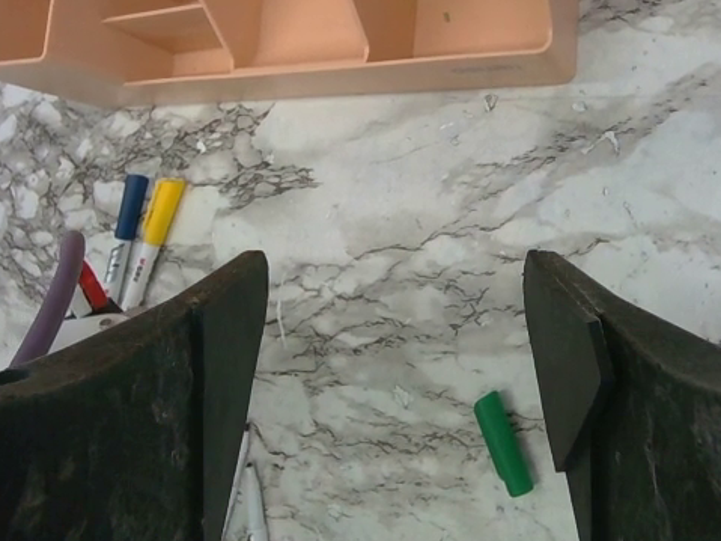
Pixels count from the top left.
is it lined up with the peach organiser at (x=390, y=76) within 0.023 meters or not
No
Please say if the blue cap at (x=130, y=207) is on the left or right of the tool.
Left
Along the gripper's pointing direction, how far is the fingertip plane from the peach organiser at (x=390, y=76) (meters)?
Around 0.134 meters
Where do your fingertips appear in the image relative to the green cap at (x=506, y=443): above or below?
Above
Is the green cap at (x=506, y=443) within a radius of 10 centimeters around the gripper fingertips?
No
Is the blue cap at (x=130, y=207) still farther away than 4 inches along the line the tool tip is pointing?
Yes
